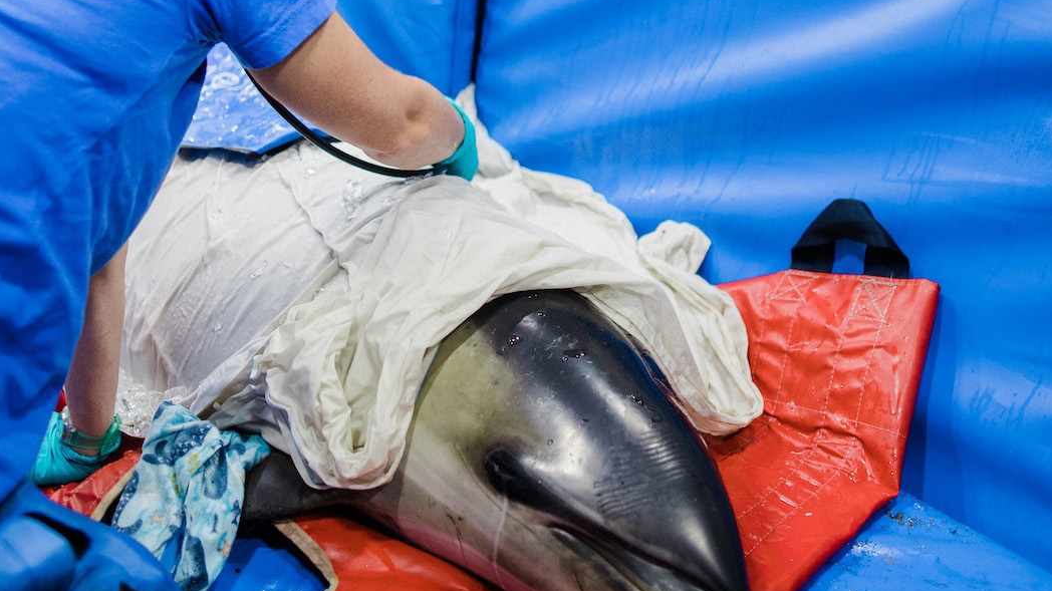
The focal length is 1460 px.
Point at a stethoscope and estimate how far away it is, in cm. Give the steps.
Location: (331, 140)
Edge pixels: (241, 66), (430, 176)
Span in pixels = √((430 - 241)² + (176 - 66)²) = 219 px
Real span ≈ 25.5 cm
Distance from the camera = focal length · real span / span in pixels = 1460 · 25.5 / 219 = 170.0 cm
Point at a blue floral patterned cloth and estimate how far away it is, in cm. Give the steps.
Location: (188, 495)
Edge pixels: (178, 587), (197, 416)
Span in pixels = √((197 - 178)² + (587 - 416)²) = 172 px
Real span ≈ 19.0 cm
Distance from the camera = focal length · real span / span in pixels = 1460 · 19.0 / 172 = 161.3 cm
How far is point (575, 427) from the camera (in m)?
1.505
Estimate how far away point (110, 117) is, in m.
1.299
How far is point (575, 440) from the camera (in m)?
1.497
